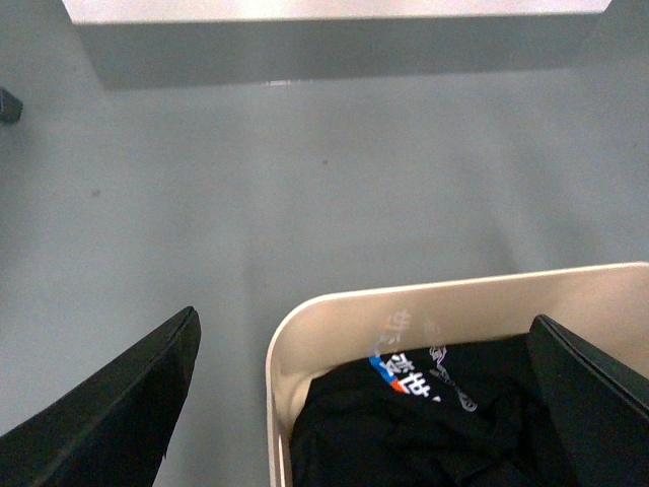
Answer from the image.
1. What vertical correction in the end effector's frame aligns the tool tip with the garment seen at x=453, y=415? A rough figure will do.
down 31 centimetres
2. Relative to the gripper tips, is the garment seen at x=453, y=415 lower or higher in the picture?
lower
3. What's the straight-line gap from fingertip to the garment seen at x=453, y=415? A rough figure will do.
about 40 centimetres
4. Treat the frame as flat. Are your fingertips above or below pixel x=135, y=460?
above
